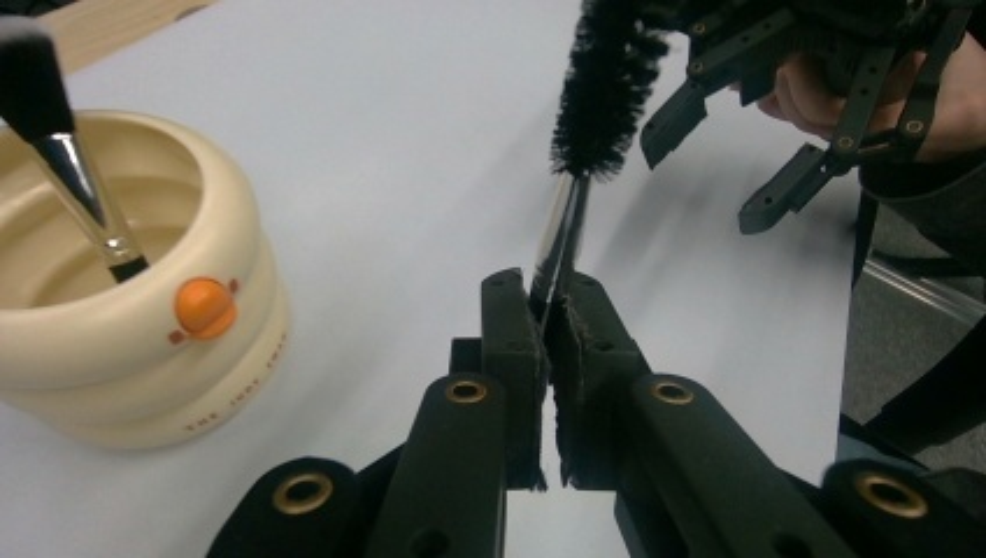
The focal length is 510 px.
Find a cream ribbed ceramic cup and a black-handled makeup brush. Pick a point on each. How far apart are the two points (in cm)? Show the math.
Cream ribbed ceramic cup: at (138, 356), depth ≈ 14.9 cm
Black-handled makeup brush: at (36, 110), depth ≈ 15.7 cm
Offset in the image plane ≈ 8.5 cm
Depth offset = 15.7 − 14.9 = 0.8 cm
Total distance = √(offset in the image plane² + depth offset²) = √(8.5² + 0.8²) = 8.5 cm
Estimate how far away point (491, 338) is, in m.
0.09
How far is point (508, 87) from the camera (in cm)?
38.8
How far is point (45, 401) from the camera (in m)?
0.16
